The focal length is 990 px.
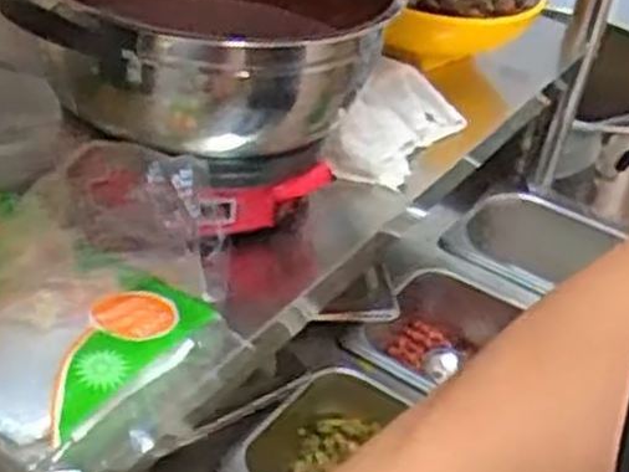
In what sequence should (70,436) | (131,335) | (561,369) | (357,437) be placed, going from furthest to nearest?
(357,437)
(131,335)
(70,436)
(561,369)

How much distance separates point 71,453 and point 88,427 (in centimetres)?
1.8

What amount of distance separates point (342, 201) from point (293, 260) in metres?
0.067

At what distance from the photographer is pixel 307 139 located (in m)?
0.632

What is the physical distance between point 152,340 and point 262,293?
0.148 meters

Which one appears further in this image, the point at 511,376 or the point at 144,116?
the point at 144,116

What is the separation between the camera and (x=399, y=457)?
42.4 centimetres

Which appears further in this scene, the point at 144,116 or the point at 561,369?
the point at 144,116

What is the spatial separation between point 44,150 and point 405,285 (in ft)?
1.460

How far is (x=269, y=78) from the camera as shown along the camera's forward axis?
1.871ft

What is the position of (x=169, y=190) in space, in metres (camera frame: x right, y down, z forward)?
(-0.080, -0.025, 0.544)

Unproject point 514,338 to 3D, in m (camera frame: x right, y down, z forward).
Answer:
(0.082, 0.042, 0.425)

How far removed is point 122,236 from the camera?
0.558m

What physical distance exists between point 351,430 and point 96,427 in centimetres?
40.0

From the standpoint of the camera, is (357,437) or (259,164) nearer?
(259,164)

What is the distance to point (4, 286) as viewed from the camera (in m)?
0.560

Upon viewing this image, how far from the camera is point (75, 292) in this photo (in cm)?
55.9

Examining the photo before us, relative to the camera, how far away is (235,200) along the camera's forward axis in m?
0.642

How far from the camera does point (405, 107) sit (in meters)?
0.823

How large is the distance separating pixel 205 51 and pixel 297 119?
9.0 centimetres

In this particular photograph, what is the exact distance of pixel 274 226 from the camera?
681mm

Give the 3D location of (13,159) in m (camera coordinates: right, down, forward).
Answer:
(-0.202, -0.051, 0.649)

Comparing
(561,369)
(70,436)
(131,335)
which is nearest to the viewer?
(561,369)
